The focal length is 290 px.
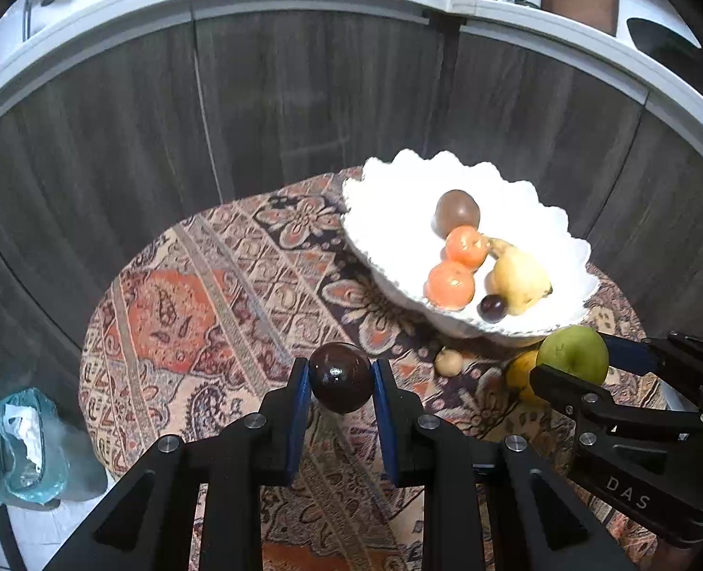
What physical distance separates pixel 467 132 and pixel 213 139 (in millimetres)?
445

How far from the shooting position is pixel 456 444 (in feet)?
0.211

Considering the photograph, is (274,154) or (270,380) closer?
(270,380)

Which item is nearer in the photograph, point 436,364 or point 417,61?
point 436,364

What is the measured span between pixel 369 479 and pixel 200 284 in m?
0.235

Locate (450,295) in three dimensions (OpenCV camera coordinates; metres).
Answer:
(0.085, 0.008, 0.242)

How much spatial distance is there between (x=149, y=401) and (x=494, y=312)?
0.305 meters

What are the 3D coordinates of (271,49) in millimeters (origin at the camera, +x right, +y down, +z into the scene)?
(-104, -323, 292)

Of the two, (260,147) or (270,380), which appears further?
(260,147)

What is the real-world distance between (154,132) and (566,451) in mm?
575

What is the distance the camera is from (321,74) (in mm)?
358

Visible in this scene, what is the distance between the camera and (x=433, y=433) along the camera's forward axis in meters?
0.070

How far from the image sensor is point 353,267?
0.296 m

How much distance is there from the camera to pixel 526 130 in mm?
368

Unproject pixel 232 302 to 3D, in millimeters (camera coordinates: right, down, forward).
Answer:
(-111, 16, 257)

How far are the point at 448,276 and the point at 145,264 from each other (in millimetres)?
327

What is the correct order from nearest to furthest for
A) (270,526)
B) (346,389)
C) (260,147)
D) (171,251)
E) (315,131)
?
(346,389), (270,526), (171,251), (260,147), (315,131)

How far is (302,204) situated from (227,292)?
6.19 inches

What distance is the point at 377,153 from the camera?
53.3 centimetres

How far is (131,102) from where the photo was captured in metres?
0.231

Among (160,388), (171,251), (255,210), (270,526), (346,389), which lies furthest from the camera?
(255,210)

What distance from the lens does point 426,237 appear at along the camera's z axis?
1.075 feet

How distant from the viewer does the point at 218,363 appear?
215 millimetres
